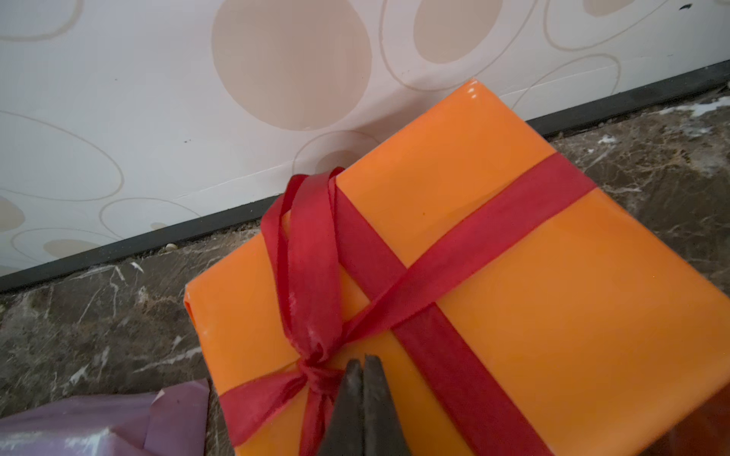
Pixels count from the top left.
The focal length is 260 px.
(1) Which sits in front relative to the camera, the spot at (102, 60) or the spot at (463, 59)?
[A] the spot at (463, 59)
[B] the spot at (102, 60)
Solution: B
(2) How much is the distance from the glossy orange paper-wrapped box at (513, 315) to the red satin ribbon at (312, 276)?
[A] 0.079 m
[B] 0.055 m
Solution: A
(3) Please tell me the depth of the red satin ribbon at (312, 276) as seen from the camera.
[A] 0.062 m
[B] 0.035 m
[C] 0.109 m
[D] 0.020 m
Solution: C
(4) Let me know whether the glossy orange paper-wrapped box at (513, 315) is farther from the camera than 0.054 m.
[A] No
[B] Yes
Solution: B
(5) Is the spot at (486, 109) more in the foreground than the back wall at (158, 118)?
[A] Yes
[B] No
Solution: A
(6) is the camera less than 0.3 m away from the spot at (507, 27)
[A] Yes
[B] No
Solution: A
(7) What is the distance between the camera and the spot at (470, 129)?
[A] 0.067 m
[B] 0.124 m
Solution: B
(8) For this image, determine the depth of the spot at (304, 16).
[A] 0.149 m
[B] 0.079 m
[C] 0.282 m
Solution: A
